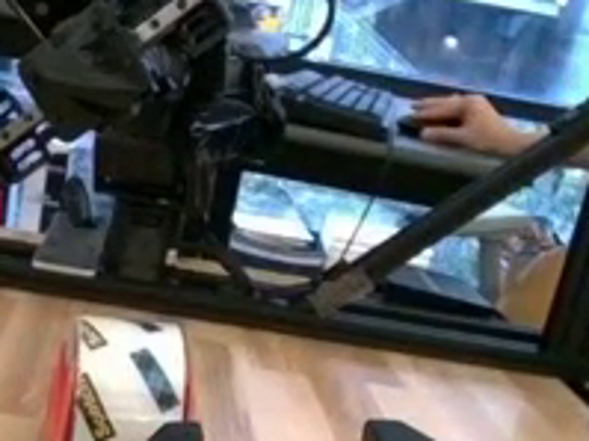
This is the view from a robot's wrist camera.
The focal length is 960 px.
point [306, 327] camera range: 79.3 cm
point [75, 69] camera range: 55.2 cm
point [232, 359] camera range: 70.3 cm
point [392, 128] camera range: 121.5 cm
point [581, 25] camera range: 383.4 cm
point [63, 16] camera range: 61.2 cm
